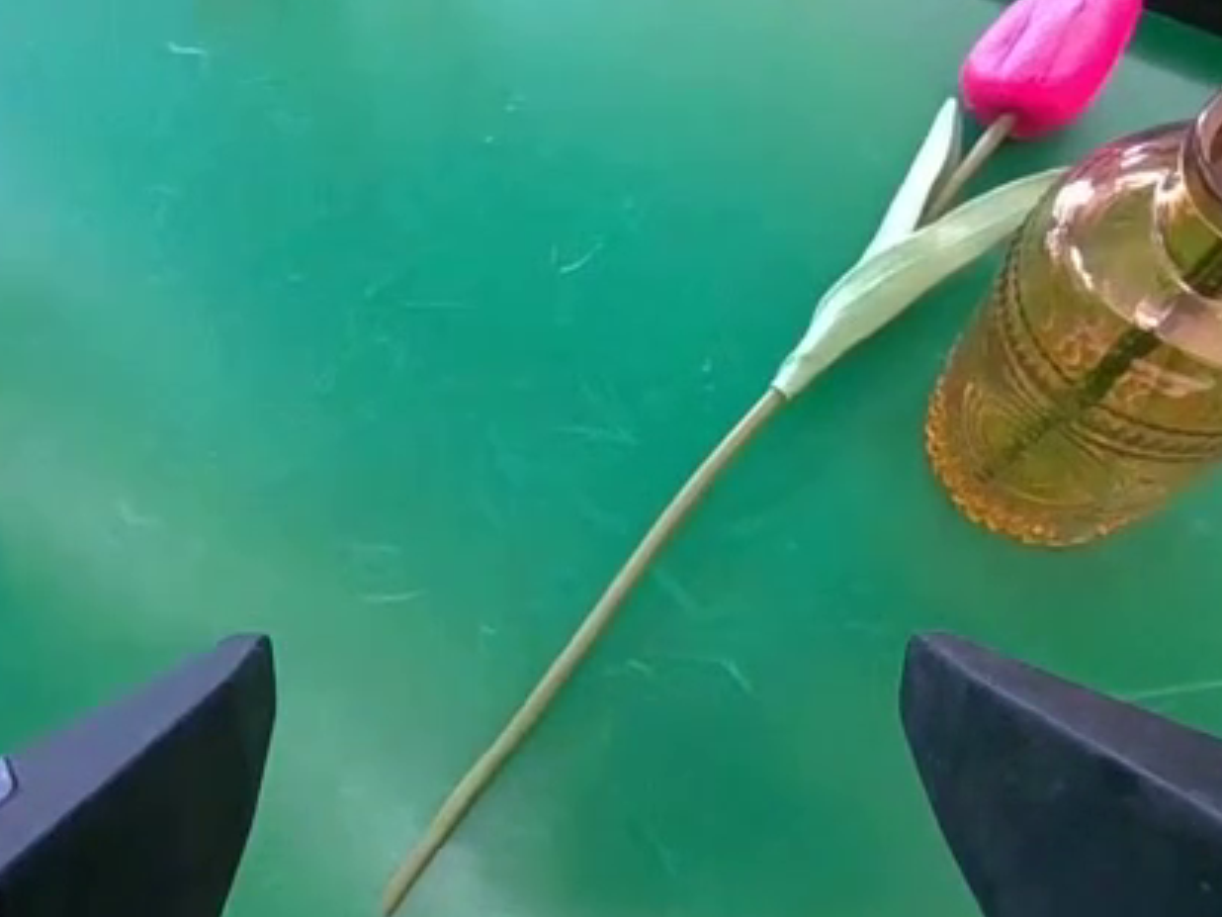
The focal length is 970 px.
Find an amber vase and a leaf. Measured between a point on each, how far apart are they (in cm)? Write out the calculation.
Amber vase: at (1187, 307), depth ~ 16.6 cm
Leaf: at (935, 250), depth ~ 25.6 cm
Difference in the image plane ~ 3.5 cm
Depth difference = 25.6 - 16.6 = 9.0 cm
Straight-line distance = sqrt(difference in the image plane**2 + depth difference**2) = sqrt(3.5**2 + 9.0**2) = 9.7 cm
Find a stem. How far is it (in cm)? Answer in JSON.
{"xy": [476, 781], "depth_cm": 26.5}
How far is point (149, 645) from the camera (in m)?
0.295
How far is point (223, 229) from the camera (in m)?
0.330
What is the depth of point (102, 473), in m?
0.314
